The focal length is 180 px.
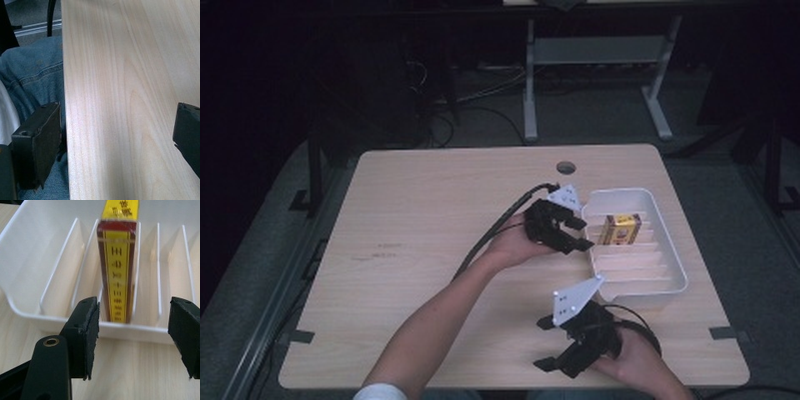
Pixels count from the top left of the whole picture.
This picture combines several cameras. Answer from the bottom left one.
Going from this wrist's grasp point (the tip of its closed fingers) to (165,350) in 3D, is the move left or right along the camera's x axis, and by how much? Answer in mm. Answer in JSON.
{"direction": "right", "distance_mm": 49}

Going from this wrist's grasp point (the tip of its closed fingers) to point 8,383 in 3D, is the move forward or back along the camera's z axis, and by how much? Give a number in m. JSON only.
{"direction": "back", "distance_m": 0.047}

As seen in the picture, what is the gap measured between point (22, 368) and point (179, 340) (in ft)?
0.229

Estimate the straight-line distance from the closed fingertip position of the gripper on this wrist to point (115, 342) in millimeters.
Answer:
94

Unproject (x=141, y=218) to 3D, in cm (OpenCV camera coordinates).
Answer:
(5.0, -9.7, 21.0)

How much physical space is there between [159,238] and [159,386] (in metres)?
0.172

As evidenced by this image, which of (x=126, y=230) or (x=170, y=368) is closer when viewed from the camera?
(x=126, y=230)

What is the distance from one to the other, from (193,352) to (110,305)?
0.354ft

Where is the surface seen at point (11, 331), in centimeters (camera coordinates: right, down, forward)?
(-10.0, 3.6, 21.7)

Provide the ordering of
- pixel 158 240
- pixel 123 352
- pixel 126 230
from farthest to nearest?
pixel 158 240, pixel 123 352, pixel 126 230

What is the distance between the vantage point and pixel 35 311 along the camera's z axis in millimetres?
210

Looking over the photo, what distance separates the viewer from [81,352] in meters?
0.075

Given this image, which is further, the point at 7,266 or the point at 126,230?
the point at 7,266

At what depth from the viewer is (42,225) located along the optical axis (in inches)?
8.57

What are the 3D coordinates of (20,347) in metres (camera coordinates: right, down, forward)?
(-0.086, 0.051, 0.206)

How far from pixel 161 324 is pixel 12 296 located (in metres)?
0.158

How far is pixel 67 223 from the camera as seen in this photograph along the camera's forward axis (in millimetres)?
235

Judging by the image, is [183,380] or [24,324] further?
[24,324]

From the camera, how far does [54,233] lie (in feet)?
0.791

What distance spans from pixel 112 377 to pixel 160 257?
16.9 centimetres

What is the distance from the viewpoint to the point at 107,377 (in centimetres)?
18.0

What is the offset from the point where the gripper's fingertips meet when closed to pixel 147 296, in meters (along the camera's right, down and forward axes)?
(0.039, -0.012, 0.111)

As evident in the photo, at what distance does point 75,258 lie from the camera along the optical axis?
0.774ft

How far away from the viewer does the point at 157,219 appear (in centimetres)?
20.7

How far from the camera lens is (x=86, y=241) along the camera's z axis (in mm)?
251

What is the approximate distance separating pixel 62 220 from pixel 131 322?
0.153 meters

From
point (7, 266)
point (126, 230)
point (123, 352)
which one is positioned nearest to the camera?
point (126, 230)
